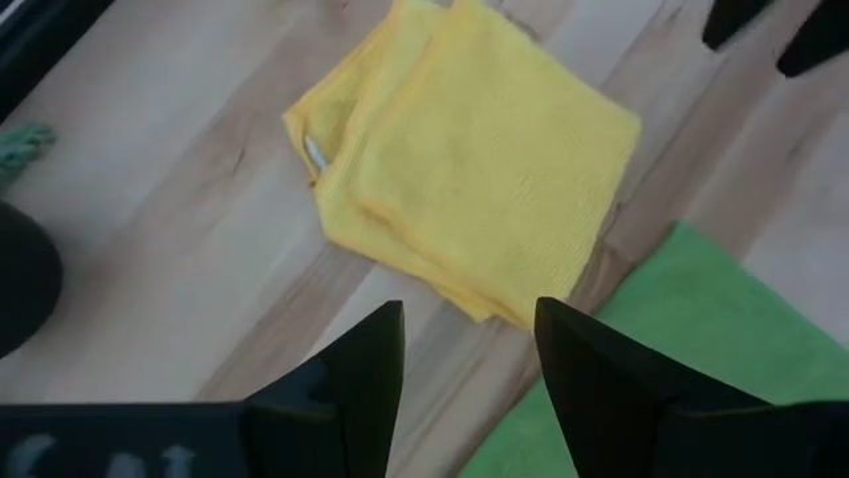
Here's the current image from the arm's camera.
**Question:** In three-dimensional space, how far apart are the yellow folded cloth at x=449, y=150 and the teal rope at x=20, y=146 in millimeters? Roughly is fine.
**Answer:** 245 millimetres.

